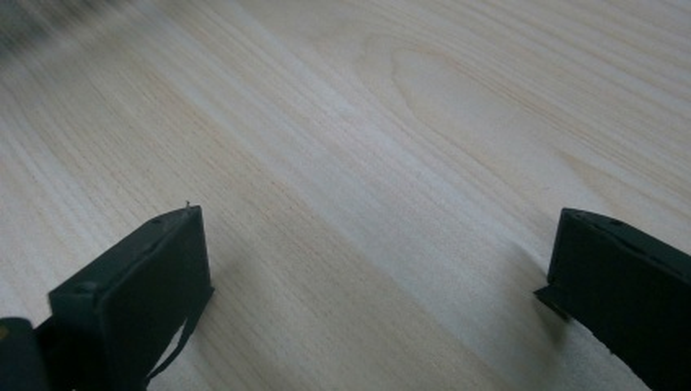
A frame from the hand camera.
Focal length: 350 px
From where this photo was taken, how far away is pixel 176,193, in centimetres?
Approx. 11.6 cm
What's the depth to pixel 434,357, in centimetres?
Approx. 9.2 cm
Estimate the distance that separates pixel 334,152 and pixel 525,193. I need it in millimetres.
Approx. 63 mm
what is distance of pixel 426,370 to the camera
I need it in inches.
Approx. 3.6 in
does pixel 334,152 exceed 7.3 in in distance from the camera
No
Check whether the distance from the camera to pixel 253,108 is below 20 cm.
Yes
